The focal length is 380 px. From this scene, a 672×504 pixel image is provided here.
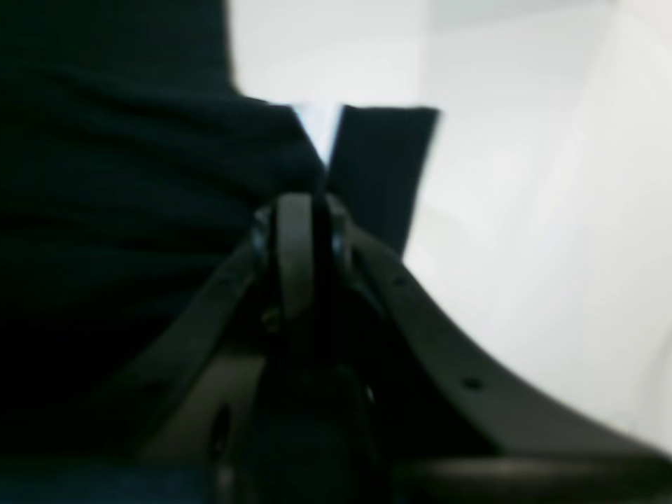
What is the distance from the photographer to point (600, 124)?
27.0 cm

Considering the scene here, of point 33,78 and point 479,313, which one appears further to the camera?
point 479,313

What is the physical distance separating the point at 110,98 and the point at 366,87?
130 millimetres

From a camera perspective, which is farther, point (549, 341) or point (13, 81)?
point (549, 341)

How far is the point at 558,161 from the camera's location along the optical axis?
0.26 meters

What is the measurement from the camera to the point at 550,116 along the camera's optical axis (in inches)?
10.09

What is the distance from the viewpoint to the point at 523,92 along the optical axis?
0.822 ft

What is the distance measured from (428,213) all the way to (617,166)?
154mm

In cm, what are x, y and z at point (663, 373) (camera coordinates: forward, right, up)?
(27.7, 22.7, -8.5)

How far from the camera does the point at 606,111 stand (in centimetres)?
27.2

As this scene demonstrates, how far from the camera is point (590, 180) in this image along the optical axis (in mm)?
265

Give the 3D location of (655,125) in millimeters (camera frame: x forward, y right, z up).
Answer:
(287, 230, 91)

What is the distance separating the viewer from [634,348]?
26.9cm

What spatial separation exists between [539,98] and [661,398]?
0.22 metres

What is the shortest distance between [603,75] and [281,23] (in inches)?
8.88

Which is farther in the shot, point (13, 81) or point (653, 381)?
point (653, 381)

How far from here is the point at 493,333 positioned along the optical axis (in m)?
0.23

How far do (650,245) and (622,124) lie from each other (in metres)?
0.09

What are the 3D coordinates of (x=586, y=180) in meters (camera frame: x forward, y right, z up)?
(0.264, 0.166, 0.048)

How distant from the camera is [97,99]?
0.14 metres

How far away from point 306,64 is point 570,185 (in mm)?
187
